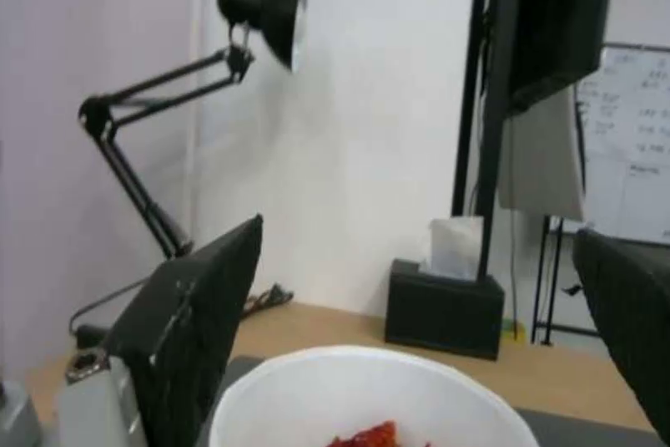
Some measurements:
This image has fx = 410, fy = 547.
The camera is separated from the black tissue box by 27.6 inches.
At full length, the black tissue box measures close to 7.8 inches.
